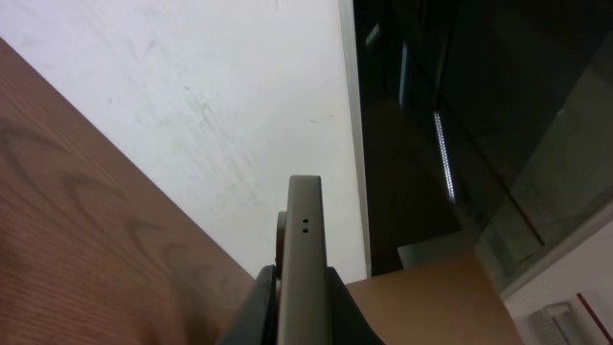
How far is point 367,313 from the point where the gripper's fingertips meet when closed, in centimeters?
110.5

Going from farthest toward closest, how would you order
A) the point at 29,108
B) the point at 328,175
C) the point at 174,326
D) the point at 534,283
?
the point at 534,283
the point at 328,175
the point at 174,326
the point at 29,108

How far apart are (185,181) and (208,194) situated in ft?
0.18

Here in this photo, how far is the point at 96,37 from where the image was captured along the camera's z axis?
33.9cm

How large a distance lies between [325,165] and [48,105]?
41.5 cm

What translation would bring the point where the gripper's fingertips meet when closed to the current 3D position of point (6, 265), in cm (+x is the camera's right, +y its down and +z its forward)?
(-26.4, 4.7, 17.5)

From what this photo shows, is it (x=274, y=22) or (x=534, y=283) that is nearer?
(x=274, y=22)

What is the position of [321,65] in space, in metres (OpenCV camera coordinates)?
(0.016, -0.145, 0.421)

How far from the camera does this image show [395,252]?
1.19 metres

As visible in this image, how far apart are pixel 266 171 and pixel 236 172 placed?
56mm

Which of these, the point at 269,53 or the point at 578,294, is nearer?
the point at 269,53

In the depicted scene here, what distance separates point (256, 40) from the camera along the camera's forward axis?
376mm

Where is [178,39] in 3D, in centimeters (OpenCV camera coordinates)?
(-15.1, -15.5, 35.8)

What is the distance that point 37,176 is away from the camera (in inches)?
12.65

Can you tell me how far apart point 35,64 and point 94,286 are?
26.1 centimetres

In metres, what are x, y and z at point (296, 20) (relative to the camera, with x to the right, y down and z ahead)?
(-0.015, -0.180, 0.366)

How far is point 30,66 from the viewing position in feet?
1.14

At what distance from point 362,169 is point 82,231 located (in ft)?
1.55

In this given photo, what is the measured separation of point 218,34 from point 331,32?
136 millimetres

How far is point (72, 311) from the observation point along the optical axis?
12.62 inches

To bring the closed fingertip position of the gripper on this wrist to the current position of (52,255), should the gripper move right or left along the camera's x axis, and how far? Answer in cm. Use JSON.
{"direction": "left", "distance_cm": 26.2}

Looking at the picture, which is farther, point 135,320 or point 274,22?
point 135,320

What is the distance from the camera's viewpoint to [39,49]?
0.34 m

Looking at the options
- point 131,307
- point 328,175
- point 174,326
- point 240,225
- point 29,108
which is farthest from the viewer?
point 240,225

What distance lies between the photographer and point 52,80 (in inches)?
14.41

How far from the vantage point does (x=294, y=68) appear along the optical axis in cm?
41.6

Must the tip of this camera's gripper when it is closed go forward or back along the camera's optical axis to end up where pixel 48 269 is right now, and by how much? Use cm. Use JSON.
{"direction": "forward", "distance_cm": 21.1}
